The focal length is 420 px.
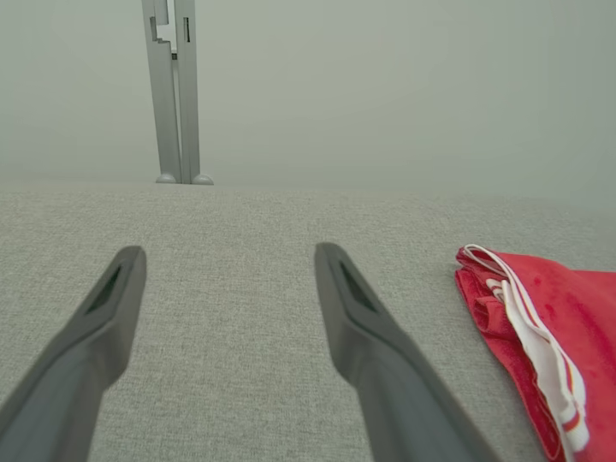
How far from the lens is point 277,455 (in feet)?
0.684

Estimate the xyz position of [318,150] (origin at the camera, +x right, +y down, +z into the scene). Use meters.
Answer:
(0.016, -0.139, 0.746)

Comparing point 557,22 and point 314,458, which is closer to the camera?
point 314,458

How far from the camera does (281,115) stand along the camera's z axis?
70.6cm

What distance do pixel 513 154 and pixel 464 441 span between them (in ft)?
2.592

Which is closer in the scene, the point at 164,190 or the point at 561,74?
the point at 164,190

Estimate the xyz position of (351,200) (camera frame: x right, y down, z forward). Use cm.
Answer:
(4.1, -3.1, 44.6)

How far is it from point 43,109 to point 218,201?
0.479 meters

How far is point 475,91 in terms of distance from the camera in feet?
2.344

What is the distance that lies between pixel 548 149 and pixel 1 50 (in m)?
0.916

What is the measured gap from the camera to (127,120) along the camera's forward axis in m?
0.684

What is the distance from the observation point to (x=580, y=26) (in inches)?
26.59

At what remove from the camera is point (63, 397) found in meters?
0.062

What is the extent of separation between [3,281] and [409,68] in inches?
24.60

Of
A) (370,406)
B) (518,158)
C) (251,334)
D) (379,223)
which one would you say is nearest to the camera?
(370,406)

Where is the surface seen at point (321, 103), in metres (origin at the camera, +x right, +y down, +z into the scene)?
(0.020, -0.206, 0.703)

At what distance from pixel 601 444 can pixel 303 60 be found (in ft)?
1.934

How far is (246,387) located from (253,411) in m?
0.014

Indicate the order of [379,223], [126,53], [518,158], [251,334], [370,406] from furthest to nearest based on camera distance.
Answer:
1. [518,158]
2. [126,53]
3. [379,223]
4. [251,334]
5. [370,406]

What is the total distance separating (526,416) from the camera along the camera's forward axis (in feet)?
0.828

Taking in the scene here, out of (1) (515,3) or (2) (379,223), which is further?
(1) (515,3)

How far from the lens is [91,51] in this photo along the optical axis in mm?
618

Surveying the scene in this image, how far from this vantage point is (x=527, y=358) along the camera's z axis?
271 millimetres
